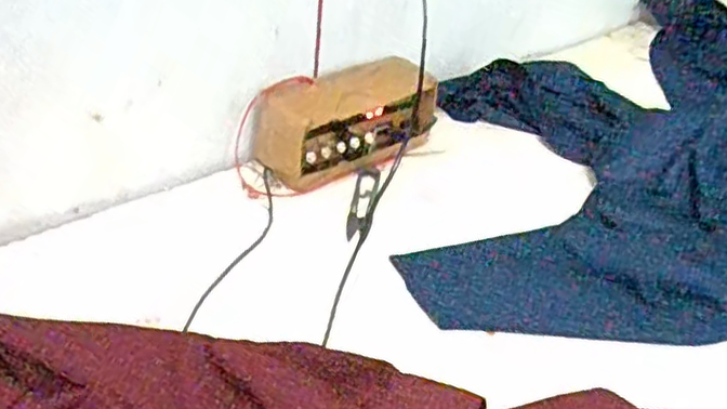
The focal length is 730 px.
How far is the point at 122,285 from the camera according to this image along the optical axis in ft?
1.908

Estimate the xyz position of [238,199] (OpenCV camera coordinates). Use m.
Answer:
(-0.117, -0.005, 0.684)

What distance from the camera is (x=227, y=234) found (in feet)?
2.102

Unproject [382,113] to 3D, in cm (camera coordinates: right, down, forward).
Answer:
(1.9, -9.4, 75.0)

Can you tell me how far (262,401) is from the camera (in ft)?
1.487

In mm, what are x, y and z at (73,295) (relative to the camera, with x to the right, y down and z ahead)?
(-227, 71, 571)

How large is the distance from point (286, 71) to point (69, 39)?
8.39 inches

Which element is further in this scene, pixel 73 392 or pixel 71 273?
pixel 71 273

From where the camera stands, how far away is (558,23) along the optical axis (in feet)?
3.283

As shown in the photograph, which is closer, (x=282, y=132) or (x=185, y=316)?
(x=185, y=316)

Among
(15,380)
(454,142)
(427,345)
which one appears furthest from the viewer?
(454,142)

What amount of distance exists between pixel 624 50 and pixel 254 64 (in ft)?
1.927

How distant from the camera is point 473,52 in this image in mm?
912

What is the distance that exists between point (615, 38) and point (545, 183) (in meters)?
0.398

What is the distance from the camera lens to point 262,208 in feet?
2.207

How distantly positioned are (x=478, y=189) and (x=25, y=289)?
16.80 inches

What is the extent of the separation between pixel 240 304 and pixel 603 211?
0.364 metres

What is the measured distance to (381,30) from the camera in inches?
30.62

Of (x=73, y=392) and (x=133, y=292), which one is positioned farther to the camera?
(x=133, y=292)

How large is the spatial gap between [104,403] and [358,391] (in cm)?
15.3

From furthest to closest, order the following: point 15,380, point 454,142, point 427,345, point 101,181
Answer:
point 454,142
point 101,181
point 427,345
point 15,380

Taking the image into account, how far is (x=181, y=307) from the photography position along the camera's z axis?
570 mm

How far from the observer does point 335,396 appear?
0.454 m
